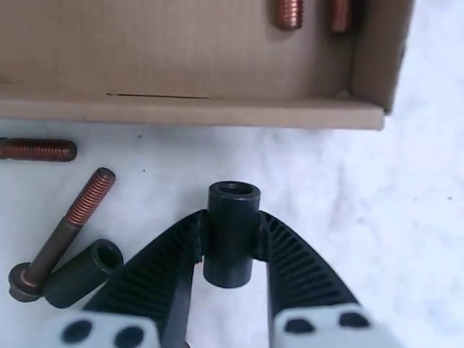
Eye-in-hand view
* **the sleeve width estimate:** 2 cm
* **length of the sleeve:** 4 cm
